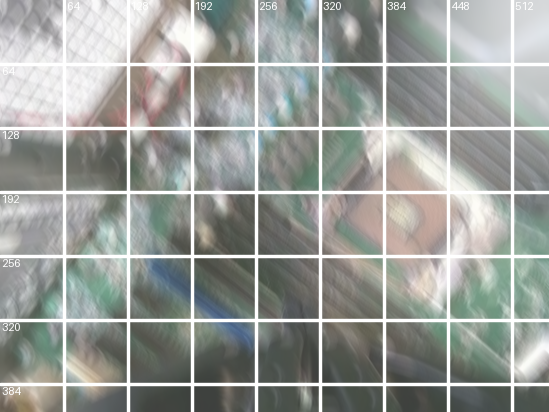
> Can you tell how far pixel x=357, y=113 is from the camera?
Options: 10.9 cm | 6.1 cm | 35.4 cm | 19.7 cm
19.7 cm
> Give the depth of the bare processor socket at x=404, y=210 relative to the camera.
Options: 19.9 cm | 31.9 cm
19.9 cm
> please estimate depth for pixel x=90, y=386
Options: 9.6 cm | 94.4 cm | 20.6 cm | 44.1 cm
20.6 cm
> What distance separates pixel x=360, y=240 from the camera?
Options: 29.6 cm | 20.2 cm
20.2 cm
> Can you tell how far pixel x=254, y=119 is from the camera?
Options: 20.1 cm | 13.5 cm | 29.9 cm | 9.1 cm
20.1 cm
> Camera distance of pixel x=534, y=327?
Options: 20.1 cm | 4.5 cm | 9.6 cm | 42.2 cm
20.1 cm
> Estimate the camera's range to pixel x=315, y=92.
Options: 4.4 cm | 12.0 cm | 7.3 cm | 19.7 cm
19.7 cm
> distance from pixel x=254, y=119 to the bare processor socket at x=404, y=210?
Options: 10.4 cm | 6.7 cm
10.4 cm
